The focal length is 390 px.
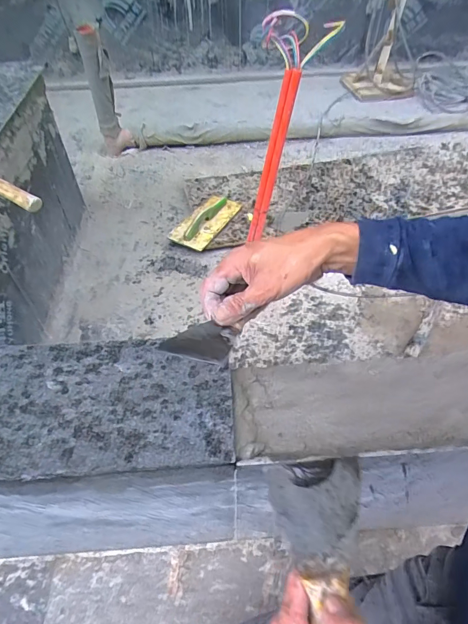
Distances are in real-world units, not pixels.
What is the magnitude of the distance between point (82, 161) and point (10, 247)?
129.3 centimetres

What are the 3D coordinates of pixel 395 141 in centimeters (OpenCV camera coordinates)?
(93.9, -98.8, 224.1)

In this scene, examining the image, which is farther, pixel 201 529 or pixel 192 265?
pixel 192 265

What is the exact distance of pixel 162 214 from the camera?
1786 mm

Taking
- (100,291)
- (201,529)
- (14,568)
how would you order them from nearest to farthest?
(201,529) → (14,568) → (100,291)

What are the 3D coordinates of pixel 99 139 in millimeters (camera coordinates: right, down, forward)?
(-800, -1026, 2302)

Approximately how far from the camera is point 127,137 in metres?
2.170

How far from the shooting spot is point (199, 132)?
2.229 meters

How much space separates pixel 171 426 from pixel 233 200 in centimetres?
147.0

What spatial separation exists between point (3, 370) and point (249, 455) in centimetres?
33.0

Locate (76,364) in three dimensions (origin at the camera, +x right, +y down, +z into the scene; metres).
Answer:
(-0.204, 0.067, 0.498)

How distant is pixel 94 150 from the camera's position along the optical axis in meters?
2.230

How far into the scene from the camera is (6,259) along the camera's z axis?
1.020 meters

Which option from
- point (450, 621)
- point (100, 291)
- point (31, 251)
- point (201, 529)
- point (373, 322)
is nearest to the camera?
point (450, 621)

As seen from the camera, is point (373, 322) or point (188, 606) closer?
point (188, 606)

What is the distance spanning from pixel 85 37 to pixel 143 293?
1308 millimetres

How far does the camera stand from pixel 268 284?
0.373 meters

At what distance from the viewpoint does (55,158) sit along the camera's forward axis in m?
1.373

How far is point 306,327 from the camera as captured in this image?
1.292 metres

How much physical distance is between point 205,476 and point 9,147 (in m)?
1.078

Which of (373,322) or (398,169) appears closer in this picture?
(373,322)

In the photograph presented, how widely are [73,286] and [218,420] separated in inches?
45.54

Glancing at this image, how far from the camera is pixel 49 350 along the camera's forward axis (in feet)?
1.674
